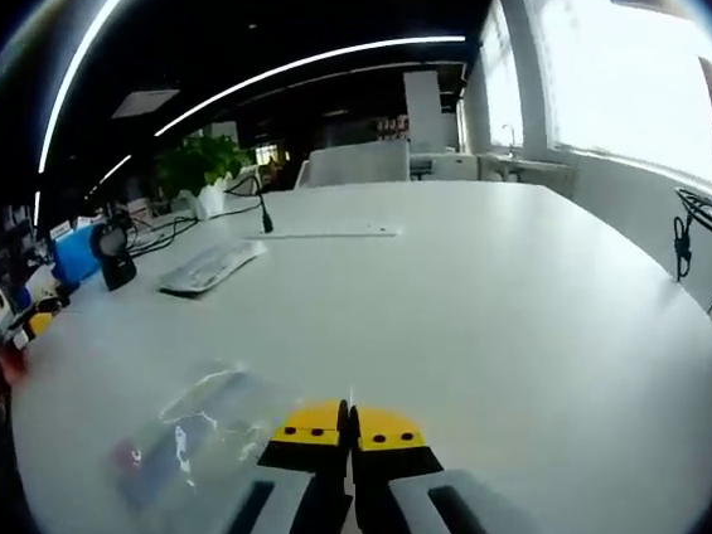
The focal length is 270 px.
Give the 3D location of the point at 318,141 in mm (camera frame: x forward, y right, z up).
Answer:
(5076, -787, 2599)

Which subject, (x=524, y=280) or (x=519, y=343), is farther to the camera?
(x=524, y=280)

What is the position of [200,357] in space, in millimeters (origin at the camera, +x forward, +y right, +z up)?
(196, -136, -77)

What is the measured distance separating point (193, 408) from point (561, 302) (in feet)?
1.05

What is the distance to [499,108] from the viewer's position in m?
2.49

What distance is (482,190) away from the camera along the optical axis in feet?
2.19

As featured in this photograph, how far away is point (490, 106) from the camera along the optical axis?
285.3cm

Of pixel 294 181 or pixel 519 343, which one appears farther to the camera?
pixel 294 181

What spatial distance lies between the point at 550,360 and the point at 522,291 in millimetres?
95

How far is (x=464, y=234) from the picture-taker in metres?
0.38

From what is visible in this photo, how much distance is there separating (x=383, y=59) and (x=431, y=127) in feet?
5.33

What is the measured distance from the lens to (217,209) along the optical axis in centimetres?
89.0

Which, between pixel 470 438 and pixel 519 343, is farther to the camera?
pixel 519 343

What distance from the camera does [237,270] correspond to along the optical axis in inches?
14.14

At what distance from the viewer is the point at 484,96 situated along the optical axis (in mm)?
3125

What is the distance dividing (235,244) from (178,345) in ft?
0.83

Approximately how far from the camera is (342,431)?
0.08 m
